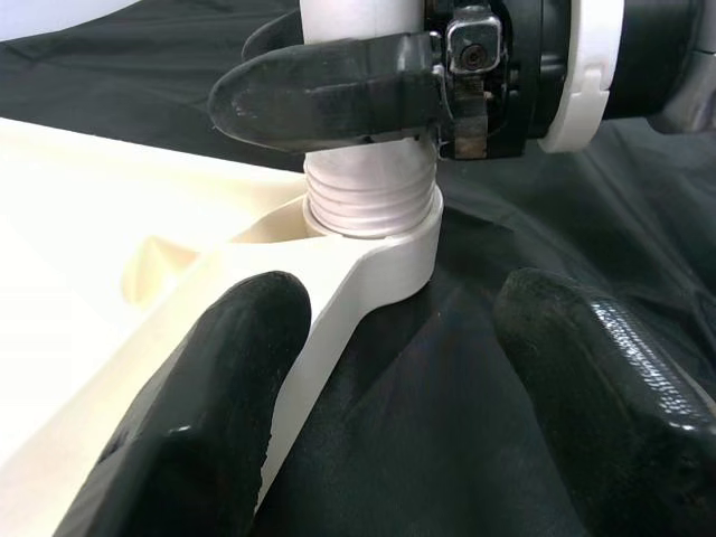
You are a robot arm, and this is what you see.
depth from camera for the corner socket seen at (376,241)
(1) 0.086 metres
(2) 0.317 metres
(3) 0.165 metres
3

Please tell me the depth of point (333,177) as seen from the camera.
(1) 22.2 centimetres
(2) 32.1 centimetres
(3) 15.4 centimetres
3

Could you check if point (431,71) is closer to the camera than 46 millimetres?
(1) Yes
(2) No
2

